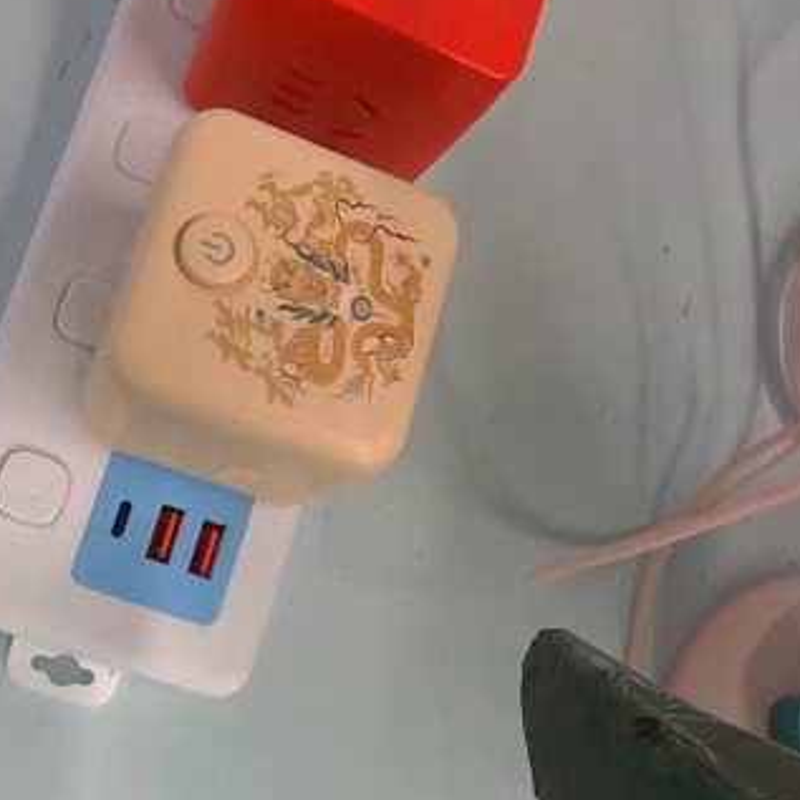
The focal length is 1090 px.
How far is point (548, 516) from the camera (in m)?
0.29
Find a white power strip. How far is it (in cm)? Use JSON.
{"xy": [29, 460], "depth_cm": 23.6}
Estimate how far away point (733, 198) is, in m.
0.32
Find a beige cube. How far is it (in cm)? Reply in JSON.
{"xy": [258, 372], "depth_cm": 18.9}
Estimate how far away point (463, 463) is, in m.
0.29
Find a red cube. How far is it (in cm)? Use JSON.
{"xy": [369, 31], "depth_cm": 20.6}
